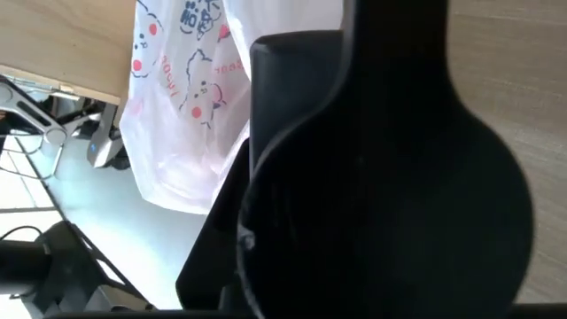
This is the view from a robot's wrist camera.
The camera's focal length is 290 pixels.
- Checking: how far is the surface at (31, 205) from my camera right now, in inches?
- 88in.
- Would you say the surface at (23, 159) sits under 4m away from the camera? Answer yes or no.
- Yes.
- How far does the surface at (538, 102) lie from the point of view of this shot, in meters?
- 0.27m.
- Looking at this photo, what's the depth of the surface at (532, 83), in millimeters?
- 271mm.
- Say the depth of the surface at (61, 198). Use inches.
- 90in.
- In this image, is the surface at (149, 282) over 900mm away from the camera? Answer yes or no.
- Yes.
